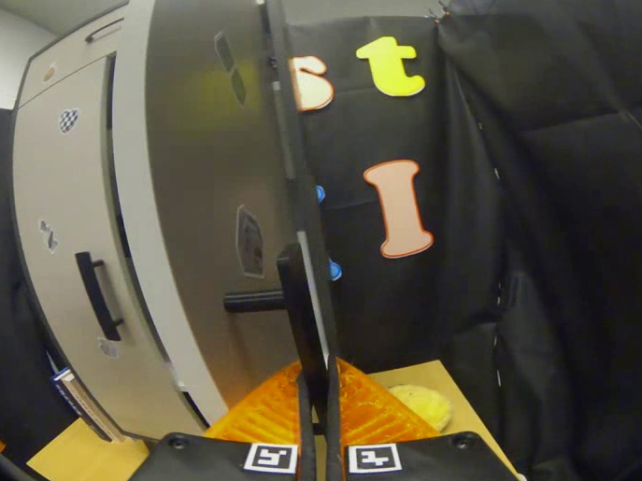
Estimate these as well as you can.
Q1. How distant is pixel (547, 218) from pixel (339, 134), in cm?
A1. roughly 55.3 cm

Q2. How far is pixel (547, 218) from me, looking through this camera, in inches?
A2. roughly 19.7 in

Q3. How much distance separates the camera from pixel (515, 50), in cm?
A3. roughly 38.5 cm

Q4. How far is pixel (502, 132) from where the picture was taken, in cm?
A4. roughly 56.2 cm

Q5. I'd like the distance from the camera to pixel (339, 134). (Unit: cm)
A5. roughly 74.0 cm

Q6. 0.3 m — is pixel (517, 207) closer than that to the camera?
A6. no

